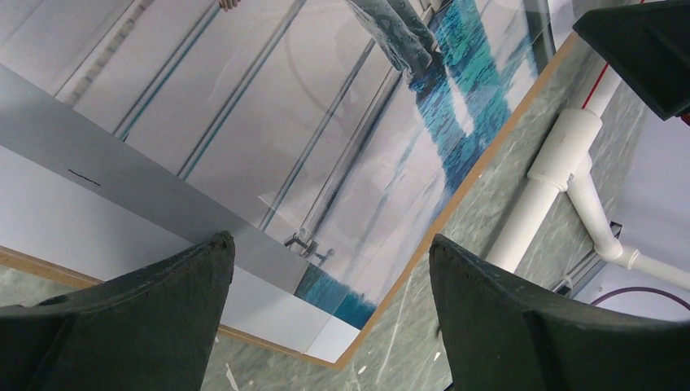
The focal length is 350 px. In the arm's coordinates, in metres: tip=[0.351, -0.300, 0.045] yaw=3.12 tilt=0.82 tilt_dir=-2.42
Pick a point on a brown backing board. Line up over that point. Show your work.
Brown backing board: pixel (22, 265)
Spot straight below the gripper: (295, 216)
Offset right in the image ≈ -0.100 m
Offset up in the image ≈ 0.009 m, ignoring height (the point only appears below the landing spot because of the viewpoint)
Image right, in the arm's axes = (cos(yaw), sin(yaw)) = (cos(3.12), sin(3.12)) = (-1.000, 0.022)
Image up, in the arm's axes = (-sin(yaw), cos(yaw)) = (-0.022, -1.000)
Move = offset right × image right + offset up × image up = -0.100 × (-1.000, 0.022) + 0.009 × (-0.022, -1.000) = (0.100, -0.011) m
Target = tip + move = (0.351, -0.300) + (0.100, -0.011) = (0.451, -0.311) m
Length of the move = √(0.100² + (-0.011)²) = 0.101 m
Lined up before moving (within 0.02 m)? 0.101 ≥ 0.02, so no
